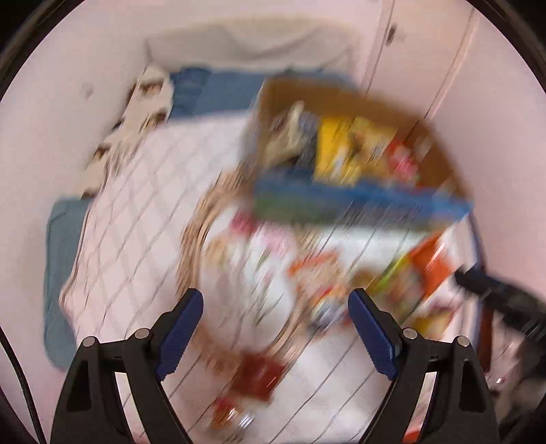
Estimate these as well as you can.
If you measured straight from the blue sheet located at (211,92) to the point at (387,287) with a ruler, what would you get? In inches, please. It comes to 49.7 in.
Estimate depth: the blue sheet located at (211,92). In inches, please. Estimated at 39.2 in.
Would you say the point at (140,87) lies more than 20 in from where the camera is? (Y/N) Y.
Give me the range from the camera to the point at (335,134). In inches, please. Around 12.5 in.
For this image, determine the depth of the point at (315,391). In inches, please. Maybe 8.7 in.
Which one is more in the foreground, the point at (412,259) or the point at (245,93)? The point at (412,259), it seems.
